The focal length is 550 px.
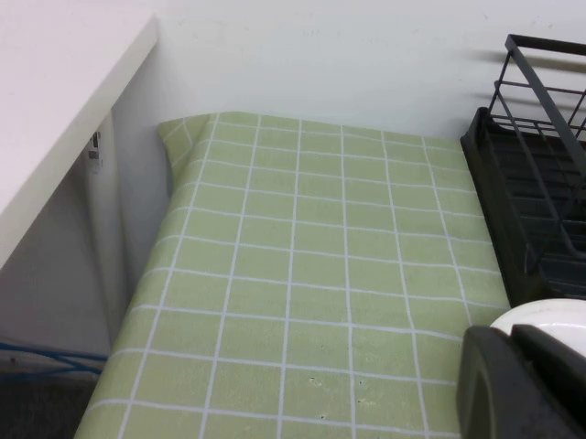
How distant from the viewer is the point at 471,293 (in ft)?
1.635

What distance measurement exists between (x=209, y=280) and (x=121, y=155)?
42.0 cm

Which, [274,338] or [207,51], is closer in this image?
[274,338]

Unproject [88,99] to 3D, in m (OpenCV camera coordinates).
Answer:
(-0.200, -0.127, 0.553)

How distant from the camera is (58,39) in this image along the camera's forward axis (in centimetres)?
64.1

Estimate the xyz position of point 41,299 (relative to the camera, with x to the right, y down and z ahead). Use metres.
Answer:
(-0.426, 0.125, 0.958)

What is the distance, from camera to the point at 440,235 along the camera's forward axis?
1.818 feet

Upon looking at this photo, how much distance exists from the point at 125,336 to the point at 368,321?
19.3cm

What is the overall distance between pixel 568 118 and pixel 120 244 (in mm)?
656

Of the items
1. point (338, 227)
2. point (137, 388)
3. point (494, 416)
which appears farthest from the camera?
point (338, 227)

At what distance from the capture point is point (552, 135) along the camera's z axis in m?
0.690

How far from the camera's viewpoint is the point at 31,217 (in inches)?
18.34

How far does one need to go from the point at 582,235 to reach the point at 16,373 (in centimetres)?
104.3

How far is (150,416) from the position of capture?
37.5 centimetres

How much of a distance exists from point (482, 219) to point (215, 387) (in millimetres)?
339

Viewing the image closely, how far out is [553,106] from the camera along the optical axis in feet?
1.622

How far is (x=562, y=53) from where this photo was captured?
65.2 cm

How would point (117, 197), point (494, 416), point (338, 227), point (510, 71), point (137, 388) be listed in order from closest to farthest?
point (494, 416) → point (137, 388) → point (338, 227) → point (510, 71) → point (117, 197)

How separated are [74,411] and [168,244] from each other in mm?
749

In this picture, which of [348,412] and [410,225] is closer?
[348,412]

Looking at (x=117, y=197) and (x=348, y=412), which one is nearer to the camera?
(x=348, y=412)

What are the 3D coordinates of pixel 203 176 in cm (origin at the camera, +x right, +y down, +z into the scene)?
(-9.2, -5.3, 59.1)

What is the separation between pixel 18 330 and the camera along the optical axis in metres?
1.016
